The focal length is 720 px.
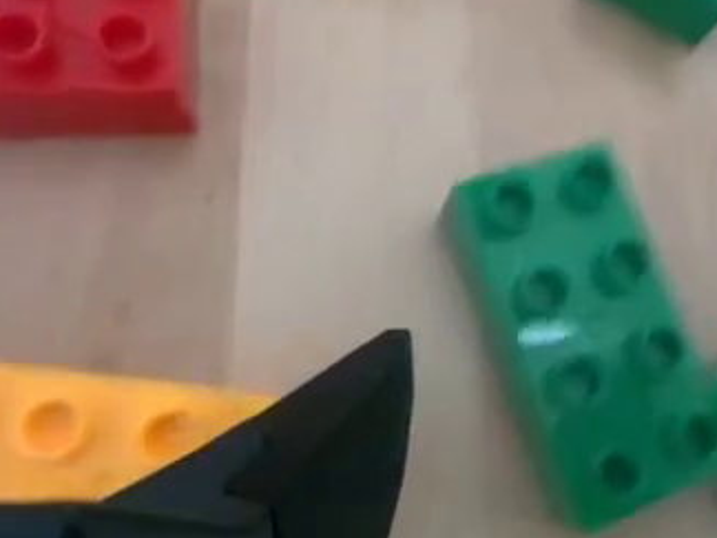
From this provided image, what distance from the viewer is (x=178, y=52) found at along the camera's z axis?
0.130 m

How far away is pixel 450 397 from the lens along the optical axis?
5.30 inches

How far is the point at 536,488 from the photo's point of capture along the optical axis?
131 mm

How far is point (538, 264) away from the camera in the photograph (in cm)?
12.1

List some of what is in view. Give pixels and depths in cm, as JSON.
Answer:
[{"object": "green studded plastic brick", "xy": [585, 330], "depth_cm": 11.9}]

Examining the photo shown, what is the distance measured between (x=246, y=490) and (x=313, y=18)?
4.42 inches

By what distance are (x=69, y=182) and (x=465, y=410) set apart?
0.274 feet

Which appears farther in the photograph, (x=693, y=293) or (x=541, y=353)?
(x=693, y=293)

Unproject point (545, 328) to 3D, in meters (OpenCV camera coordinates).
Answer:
(0.032, 0.010, 0.119)

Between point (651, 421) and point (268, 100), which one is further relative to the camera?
point (268, 100)

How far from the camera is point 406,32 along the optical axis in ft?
0.498

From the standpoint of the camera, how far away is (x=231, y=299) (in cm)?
13.8

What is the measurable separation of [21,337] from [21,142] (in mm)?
36

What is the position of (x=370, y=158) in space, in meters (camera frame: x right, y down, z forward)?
(0.003, -0.022, 0.145)

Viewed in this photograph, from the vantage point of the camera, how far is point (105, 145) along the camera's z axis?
0.472 feet

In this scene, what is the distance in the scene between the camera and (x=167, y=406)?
11.4 cm
